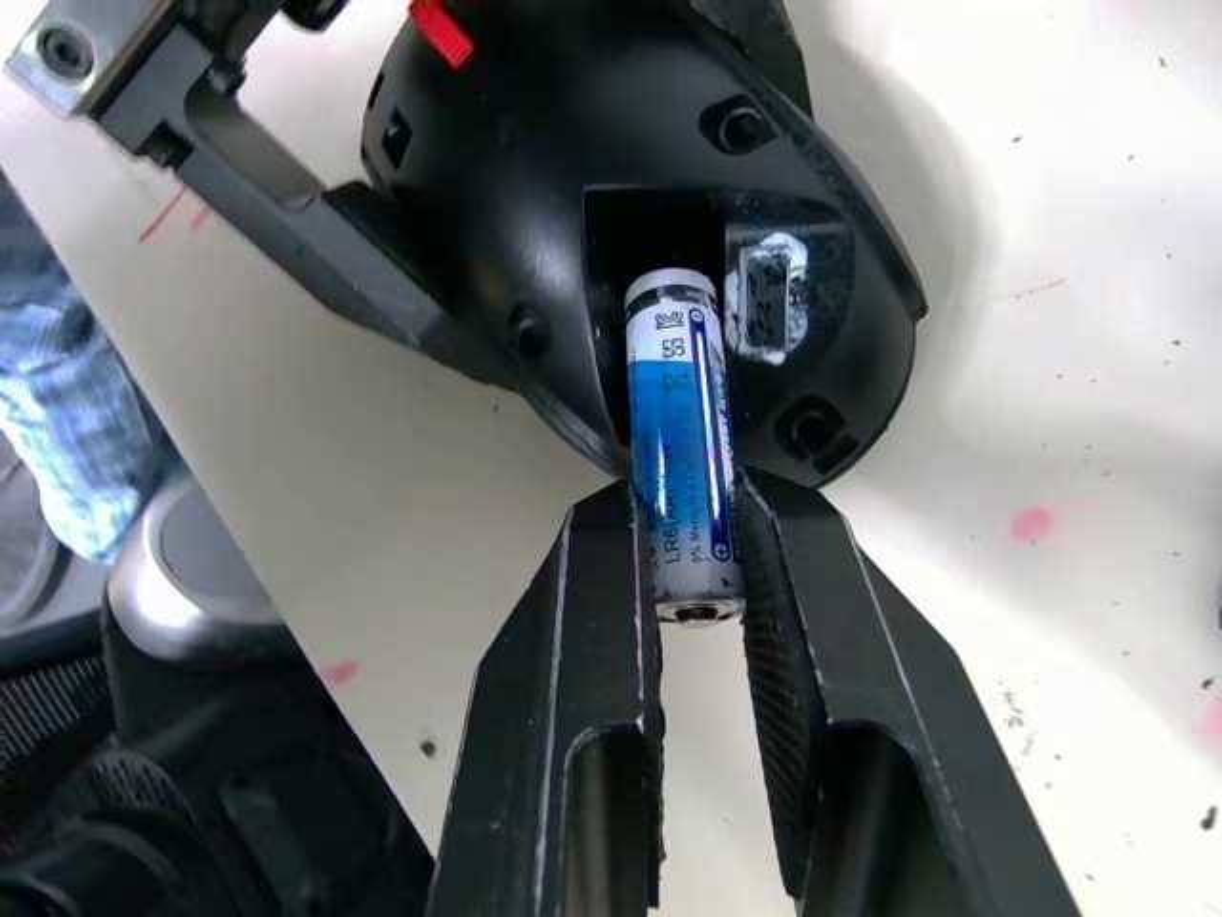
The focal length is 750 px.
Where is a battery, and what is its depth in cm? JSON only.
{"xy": [682, 461], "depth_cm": 9.3}
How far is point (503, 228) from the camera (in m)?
0.115
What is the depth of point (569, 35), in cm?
11.1
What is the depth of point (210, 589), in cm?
30.0
